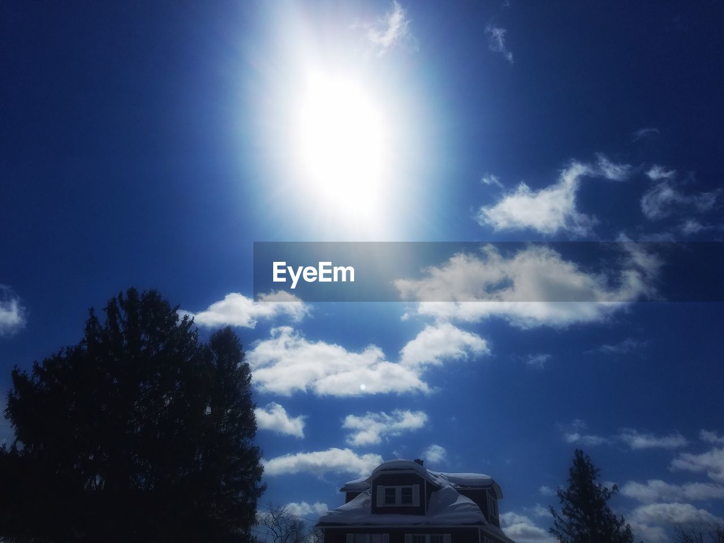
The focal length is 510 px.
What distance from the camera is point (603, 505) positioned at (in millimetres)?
39031

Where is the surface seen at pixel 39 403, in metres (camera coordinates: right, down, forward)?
(-14.73, 6.00, 23.31)

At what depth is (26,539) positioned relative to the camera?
21.3 meters

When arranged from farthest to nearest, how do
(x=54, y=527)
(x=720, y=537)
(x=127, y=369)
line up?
(x=720, y=537), (x=127, y=369), (x=54, y=527)

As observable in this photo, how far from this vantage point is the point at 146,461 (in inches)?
942

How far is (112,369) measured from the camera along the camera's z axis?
2534 cm

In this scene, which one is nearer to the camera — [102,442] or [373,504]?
[102,442]

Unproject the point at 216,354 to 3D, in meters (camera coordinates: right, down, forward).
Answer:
(-9.55, 5.49, 33.59)

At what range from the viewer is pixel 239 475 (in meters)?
28.1

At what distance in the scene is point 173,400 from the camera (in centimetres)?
2589

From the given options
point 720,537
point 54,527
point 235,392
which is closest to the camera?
point 54,527

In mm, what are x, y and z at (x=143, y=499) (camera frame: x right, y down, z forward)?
(-9796, 10254, 22938)

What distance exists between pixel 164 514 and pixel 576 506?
3158 centimetres

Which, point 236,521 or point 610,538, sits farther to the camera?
point 610,538

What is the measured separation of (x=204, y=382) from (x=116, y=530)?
7.48 metres

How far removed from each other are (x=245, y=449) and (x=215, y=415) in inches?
112

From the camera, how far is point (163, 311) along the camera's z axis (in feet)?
91.8

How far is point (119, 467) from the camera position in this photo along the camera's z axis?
2323cm

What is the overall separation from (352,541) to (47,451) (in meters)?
20.4

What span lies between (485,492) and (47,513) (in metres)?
29.0

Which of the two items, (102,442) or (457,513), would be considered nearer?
(102,442)

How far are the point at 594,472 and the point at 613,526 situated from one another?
13.4ft

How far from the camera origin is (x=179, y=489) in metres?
23.5
